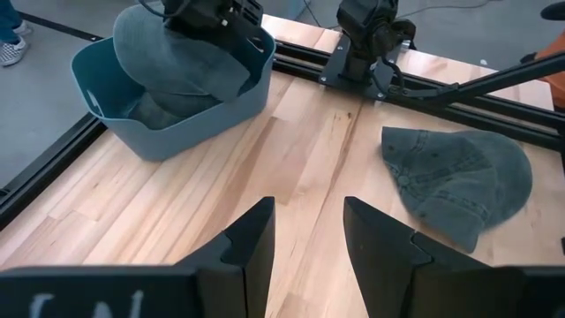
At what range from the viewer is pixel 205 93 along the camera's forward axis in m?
0.414

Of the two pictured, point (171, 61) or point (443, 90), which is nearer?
point (171, 61)

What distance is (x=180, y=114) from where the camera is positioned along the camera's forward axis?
1.459ft

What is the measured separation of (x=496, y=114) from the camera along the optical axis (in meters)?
0.510

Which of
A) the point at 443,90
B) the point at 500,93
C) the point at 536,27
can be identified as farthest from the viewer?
the point at 536,27

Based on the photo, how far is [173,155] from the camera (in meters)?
0.452

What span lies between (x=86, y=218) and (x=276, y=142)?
295mm

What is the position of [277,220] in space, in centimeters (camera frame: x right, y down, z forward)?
(-1.0, 8.1, 39.5)

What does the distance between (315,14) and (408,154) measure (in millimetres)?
2077

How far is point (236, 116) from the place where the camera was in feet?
1.522

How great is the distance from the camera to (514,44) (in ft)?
6.865

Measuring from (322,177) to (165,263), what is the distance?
0.245m

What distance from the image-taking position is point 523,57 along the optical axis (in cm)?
200.0

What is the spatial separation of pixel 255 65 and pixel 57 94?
1.905 m

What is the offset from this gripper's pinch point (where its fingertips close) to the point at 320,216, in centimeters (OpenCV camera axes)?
(4.0, 5.8, 29.0)

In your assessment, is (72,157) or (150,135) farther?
(72,157)

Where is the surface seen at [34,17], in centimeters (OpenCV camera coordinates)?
(-199.8, -115.5, 226.4)

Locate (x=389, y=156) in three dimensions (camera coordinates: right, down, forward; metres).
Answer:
(0.164, -0.008, 0.445)

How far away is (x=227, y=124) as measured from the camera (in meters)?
0.466

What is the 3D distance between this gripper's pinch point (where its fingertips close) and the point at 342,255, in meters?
0.286

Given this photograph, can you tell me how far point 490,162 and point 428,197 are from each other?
9.5 centimetres

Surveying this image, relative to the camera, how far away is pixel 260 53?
474 mm

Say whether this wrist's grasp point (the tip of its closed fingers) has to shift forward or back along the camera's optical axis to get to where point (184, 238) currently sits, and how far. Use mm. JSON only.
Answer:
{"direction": "forward", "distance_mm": 269}

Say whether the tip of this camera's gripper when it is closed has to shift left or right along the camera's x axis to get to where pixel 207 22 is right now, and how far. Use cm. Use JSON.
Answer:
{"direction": "left", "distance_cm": 10.3}

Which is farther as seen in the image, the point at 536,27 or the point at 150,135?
the point at 536,27

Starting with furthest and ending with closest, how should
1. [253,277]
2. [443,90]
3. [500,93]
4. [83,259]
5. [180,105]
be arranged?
[500,93]
[443,90]
[180,105]
[83,259]
[253,277]

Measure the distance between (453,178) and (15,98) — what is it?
2374 mm
